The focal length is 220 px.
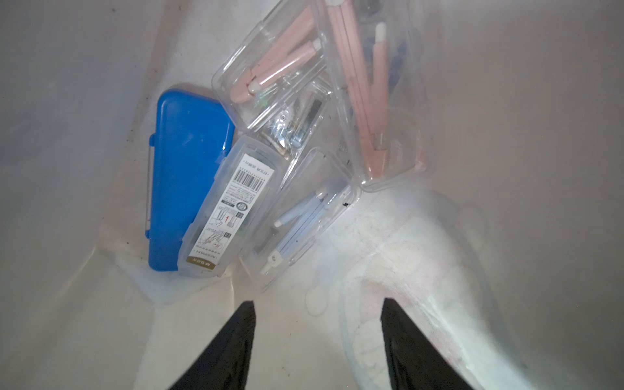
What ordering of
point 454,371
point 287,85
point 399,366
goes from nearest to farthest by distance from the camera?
point 454,371, point 399,366, point 287,85

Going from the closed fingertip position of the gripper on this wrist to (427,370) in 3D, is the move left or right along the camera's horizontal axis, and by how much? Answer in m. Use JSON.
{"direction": "right", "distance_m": 0.033}

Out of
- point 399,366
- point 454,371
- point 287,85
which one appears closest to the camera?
point 454,371

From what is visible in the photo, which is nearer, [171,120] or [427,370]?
[427,370]

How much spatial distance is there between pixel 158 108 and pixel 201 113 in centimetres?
2.7

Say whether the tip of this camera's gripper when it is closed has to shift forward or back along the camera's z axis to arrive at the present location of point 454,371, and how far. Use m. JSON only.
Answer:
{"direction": "back", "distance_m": 0.032}

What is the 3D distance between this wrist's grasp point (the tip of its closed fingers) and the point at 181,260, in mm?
135

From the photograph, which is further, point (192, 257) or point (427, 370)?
point (192, 257)

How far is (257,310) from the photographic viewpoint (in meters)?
0.202

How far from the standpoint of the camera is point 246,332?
87 mm

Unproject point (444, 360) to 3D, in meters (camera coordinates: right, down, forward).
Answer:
(0.040, 0.047, 0.066)

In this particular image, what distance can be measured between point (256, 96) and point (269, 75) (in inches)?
0.61

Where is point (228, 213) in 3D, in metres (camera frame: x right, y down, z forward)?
(-0.063, 0.014, 0.165)

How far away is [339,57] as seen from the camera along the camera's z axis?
13.6 centimetres

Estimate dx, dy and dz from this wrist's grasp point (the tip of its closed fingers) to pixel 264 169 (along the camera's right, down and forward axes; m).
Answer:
(-0.035, -0.066, 0.060)

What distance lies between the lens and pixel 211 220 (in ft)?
0.543

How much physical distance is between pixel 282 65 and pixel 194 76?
0.066 m

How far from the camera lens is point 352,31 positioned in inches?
5.13

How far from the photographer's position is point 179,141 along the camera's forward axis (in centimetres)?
15.5

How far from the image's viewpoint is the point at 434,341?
0.129 m

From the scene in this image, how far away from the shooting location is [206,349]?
7.0 centimetres

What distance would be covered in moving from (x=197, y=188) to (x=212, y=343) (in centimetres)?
12.0

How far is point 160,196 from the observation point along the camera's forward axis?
167 millimetres

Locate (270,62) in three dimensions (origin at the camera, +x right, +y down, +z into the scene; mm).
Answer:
(-27, -78, 141)

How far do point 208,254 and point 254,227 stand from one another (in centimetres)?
4.1

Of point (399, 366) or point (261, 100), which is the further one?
point (261, 100)
